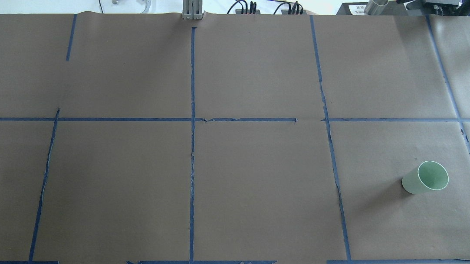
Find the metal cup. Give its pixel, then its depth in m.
(374, 7), 1.076 m
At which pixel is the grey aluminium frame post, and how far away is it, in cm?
(192, 9), 99.4 cm
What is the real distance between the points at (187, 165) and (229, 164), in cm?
11.8
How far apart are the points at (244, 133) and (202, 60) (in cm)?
28.4
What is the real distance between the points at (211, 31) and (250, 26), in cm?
13.1
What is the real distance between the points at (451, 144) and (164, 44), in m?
0.910
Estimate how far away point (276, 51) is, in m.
0.983
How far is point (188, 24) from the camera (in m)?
1.019
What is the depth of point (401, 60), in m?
0.979
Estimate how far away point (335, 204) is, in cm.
81.2
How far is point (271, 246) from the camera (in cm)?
76.9
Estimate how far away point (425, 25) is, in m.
1.028
